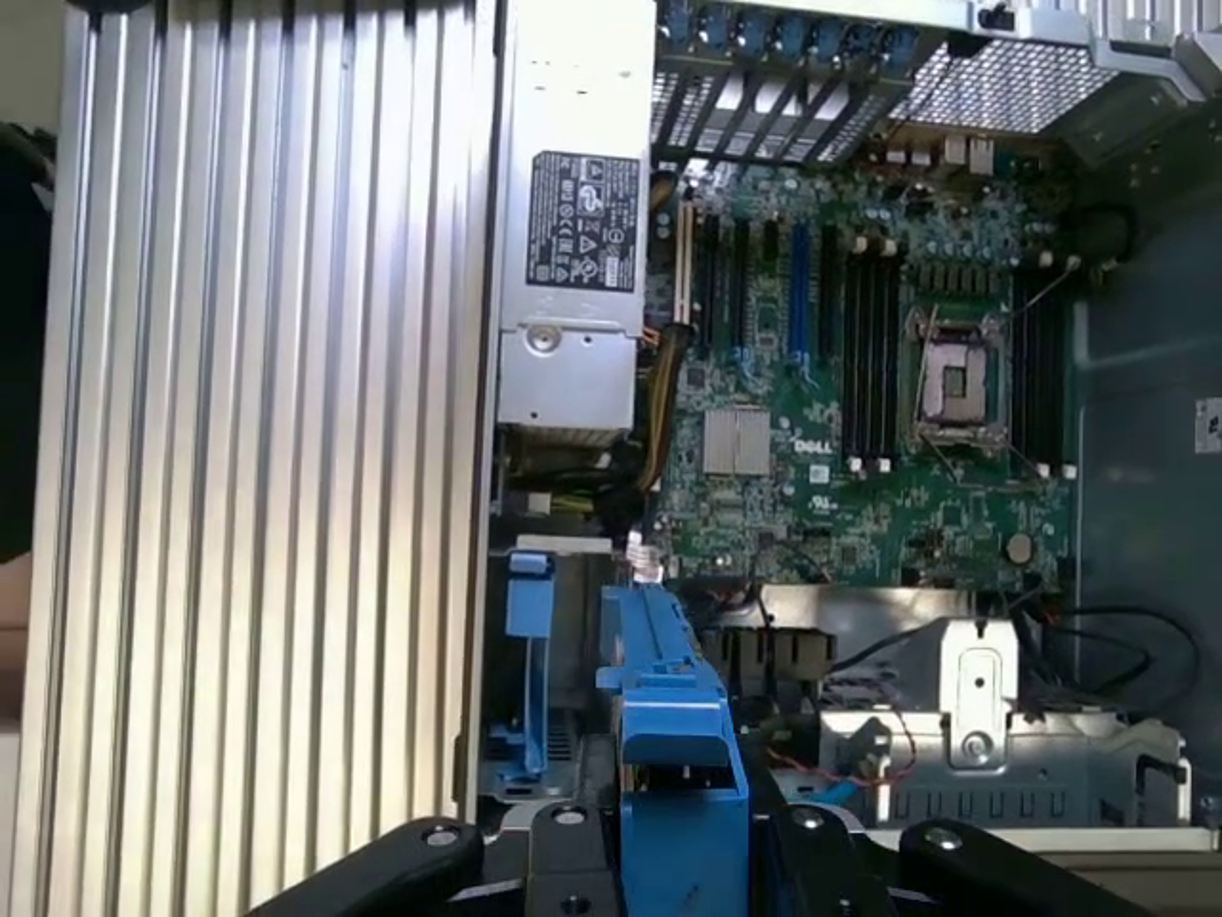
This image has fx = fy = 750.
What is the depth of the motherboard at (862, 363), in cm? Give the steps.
Actual size ≈ 29.1 cm
Edge pixels: (862, 167), (862, 585)
Size in pixels = 585 - 167 = 418 px
Distance from the camera = focal length * actual size / size in pixels = 750 * 29.1 / 418 = 52.2 cm
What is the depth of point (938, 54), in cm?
39.7
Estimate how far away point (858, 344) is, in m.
0.516
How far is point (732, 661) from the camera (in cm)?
42.6
